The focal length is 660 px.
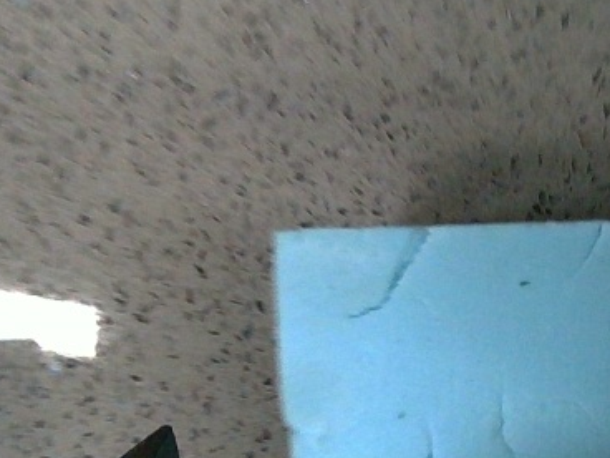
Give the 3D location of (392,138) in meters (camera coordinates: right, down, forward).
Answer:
(0.017, -0.017, 0.130)

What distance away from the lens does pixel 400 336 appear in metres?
0.069

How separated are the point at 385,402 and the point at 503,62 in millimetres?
77

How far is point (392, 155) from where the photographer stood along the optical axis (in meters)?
0.130

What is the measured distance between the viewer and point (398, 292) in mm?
70

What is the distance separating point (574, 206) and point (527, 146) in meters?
0.014

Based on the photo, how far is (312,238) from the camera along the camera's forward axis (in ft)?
0.248

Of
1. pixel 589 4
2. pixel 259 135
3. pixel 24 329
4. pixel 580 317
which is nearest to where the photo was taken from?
pixel 580 317

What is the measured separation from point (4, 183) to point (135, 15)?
5.0cm

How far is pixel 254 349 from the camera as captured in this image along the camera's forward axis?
0.141m

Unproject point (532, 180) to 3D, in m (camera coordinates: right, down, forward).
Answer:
(0.042, -0.009, 0.119)

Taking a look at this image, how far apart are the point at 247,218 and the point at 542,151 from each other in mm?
61

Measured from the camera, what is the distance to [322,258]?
74 millimetres

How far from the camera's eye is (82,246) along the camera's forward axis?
0.156m

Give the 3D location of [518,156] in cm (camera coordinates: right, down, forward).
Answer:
(3.9, -1.3, 12.0)

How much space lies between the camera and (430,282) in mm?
69

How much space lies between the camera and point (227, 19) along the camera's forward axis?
0.142 metres

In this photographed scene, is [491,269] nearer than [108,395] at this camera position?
Yes

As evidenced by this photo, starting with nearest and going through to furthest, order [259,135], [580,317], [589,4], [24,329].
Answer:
[580,317] → [589,4] → [259,135] → [24,329]

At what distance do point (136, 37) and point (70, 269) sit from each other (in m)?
0.053

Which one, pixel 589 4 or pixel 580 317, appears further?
pixel 589 4

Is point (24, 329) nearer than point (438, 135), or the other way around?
point (438, 135)

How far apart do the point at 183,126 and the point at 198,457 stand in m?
0.072
